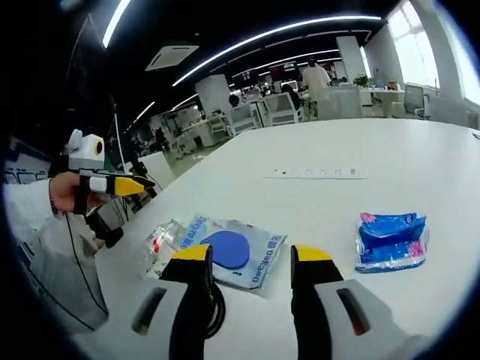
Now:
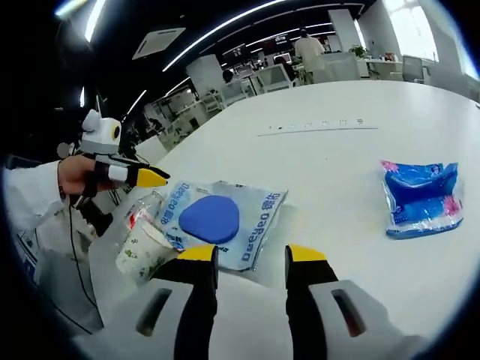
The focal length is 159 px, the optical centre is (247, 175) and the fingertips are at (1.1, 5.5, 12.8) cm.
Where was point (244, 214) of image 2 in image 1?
[254, 249]
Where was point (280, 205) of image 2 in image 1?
[280, 245]
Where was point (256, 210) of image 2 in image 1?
[263, 247]
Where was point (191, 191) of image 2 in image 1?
[208, 224]
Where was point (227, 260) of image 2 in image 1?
[240, 281]
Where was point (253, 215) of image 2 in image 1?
[261, 251]
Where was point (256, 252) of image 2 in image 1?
[263, 277]
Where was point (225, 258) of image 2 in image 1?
[239, 279]
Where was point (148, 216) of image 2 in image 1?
[168, 241]
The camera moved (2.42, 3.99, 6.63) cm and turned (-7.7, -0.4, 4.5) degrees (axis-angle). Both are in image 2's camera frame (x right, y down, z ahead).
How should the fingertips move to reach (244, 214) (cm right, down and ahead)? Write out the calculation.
Match in image 1: (254, 249)
Lens distortion: too large to triangulate
Estimated depth ≈ 19.4 cm
Right of the camera ≈ -0.3 cm
Down from the camera ≈ 4.9 cm
From the fingertips = (right, down, depth) - fingertips = (-0.3, 4.9, 19.4) - (1.1, 5.5, 12.8) = (-1.4, -0.6, 6.6) cm
Between the fingers? no
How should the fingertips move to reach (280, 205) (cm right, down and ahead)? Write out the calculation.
Match in image 1: (280, 245)
Lens distortion: too large to triangulate
Estimated depth ≈ 16.8 cm
Right of the camera = (x - centre x) × depth / focal length = (280 - 247) × 16.8 / 159 = 3.5 cm
Down from the camera = (y - centre y) × depth / focal length = (205 - 175) × 16.8 / 159 = 3.2 cm
From the fingertips = (right, down, depth) - fingertips = (3.5, 3.2, 16.8) - (1.1, 5.5, 12.8) = (2.4, -2.3, 4.0) cm
Between the fingers? no
